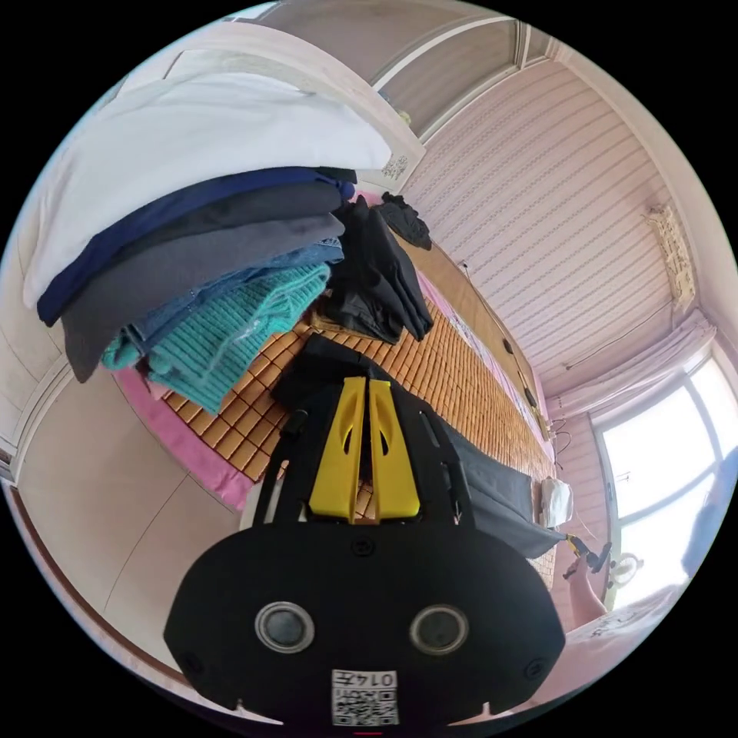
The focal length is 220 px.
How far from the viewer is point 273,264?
20.5cm

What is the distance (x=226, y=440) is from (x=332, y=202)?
353 mm

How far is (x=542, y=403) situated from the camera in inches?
63.55

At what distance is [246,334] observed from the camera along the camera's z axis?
244 mm

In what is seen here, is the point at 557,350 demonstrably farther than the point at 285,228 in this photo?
Yes

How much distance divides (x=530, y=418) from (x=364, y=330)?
134.5 cm

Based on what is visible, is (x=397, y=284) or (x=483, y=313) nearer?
(x=397, y=284)

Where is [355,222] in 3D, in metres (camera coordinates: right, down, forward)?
(-0.036, -0.338, 0.405)

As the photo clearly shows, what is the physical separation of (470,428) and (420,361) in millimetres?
294

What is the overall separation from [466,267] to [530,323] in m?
0.868

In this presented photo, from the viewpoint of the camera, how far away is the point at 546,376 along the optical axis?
2029 mm

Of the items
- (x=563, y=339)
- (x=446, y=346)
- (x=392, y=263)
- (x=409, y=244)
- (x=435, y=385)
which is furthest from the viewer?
(x=563, y=339)

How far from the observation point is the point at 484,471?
62.2 cm

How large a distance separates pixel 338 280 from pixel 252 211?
0.238 m

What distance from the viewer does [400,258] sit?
1.336 ft

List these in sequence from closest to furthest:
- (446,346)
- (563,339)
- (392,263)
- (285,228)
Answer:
(285,228) < (392,263) < (446,346) < (563,339)

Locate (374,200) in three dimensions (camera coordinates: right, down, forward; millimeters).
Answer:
(22, -1255, 1244)

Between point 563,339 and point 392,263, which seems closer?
point 392,263

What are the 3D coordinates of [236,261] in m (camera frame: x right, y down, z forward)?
(-0.125, -0.105, 0.160)

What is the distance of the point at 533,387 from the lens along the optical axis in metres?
1.601

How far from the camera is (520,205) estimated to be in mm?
1203

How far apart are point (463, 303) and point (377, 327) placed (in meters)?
1.027

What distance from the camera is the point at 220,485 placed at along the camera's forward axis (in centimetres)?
25.4
